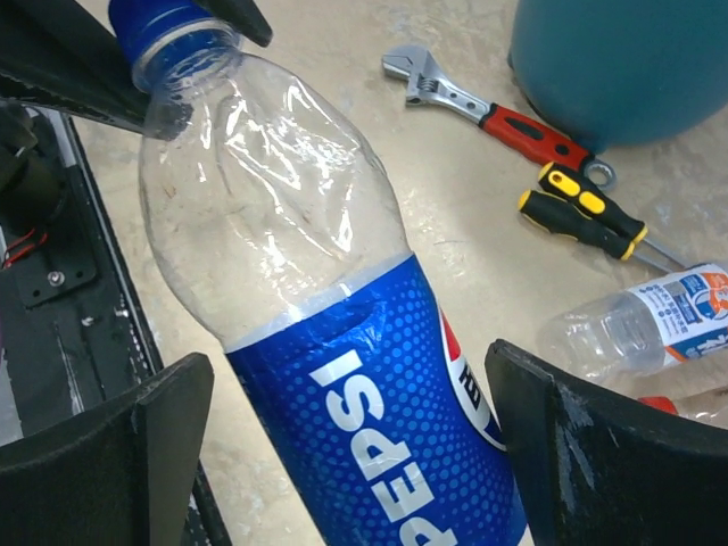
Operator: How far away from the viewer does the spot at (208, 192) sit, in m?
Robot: 0.116 m
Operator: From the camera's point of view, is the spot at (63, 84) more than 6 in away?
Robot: no
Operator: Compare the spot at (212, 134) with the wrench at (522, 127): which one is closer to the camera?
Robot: the spot at (212, 134)
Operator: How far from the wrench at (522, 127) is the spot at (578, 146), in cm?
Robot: 4.8 cm
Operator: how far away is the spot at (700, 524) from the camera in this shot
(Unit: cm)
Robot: 6.8 cm
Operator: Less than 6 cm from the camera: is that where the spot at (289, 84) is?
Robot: no
